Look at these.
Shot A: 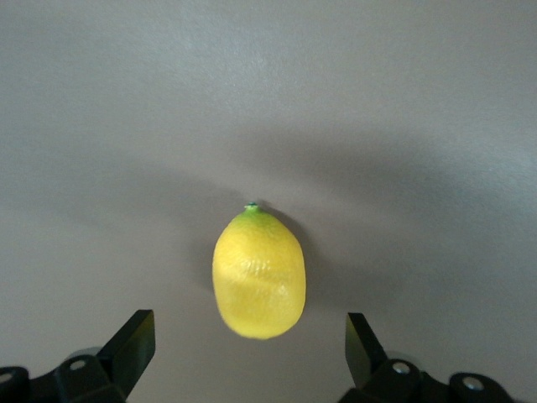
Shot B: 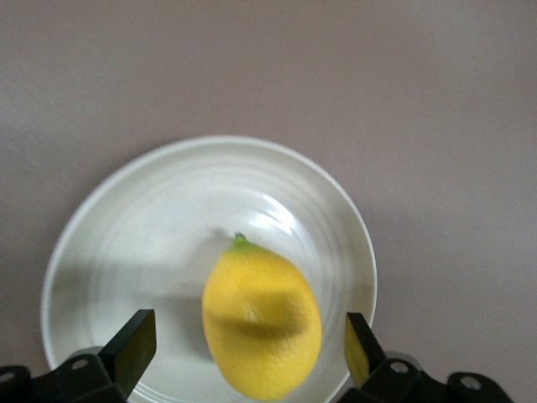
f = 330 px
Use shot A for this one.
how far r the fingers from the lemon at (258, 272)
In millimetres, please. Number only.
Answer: 37
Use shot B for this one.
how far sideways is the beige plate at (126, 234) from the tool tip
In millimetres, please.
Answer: 73 left
